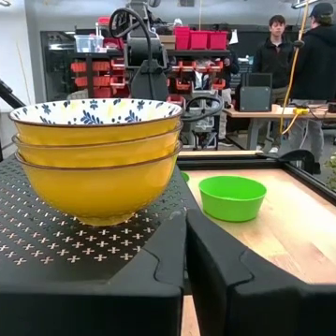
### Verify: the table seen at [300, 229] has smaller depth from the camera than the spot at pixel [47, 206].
no

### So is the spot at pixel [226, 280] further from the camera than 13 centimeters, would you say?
no

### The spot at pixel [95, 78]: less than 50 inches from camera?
no

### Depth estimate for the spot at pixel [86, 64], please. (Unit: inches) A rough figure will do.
128 inches

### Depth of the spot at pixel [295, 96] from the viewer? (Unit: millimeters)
2987 millimeters

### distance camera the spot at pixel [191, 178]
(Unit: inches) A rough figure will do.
31 inches

